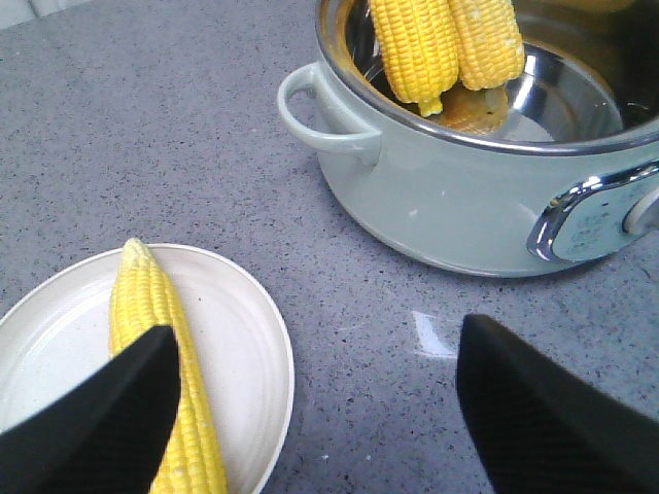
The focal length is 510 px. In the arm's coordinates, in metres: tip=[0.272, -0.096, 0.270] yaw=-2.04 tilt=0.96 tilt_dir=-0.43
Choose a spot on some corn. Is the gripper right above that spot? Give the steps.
Corn: at (415, 30)
Where the gripper would land: (332, 478)
Offset right in the picture ≈ 0.061 m
Offset up in the picture ≈ 0.245 m
Picture right, in the arm's axes = (cos(yaw), sin(yaw)) = (cos(-2.04), sin(-2.04)) = (-0.452, -0.892)
Picture up, in the arm's axes = (-sin(yaw), cos(yaw)) = (0.892, -0.452)
Move = offset right · picture right + offset up · picture up = 0.061 · (-0.452, -0.892) + 0.245 · (0.892, -0.452) = (0.191, -0.165) m
New position = tip + move = (0.272, -0.096) + (0.191, -0.165) = (0.463, -0.261) m
Length of the move = √(0.191² + (-0.165)²) = 0.252 m
Lined up (within 0.02 m)? 0.252 ≥ 0.02, so no
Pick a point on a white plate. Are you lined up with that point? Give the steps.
White plate: at (56, 331)
Where the gripper would land: (332, 478)
Offset right in the picture ≈ -0.178 m
Offset up in the picture ≈ 0.088 m
Picture right, in the arm's axes = (cos(yaw), sin(yaw)) = (cos(-2.04), sin(-2.04)) = (-0.452, -0.892)
Picture up, in the arm's axes = (-sin(yaw), cos(yaw)) = (0.892, -0.452)
Move = offset right · picture right + offset up · picture up = -0.178 · (-0.452, -0.892) + 0.088 · (0.892, -0.452) = (0.159, 0.119) m
New position = tip + move = (0.272, -0.096) + (0.159, 0.119) = (0.431, 0.023) m
Length of the move = √(0.159² + 0.119²) = 0.199 m
Lined up (within 0.02 m)? 0.199 ≥ 0.02, so no
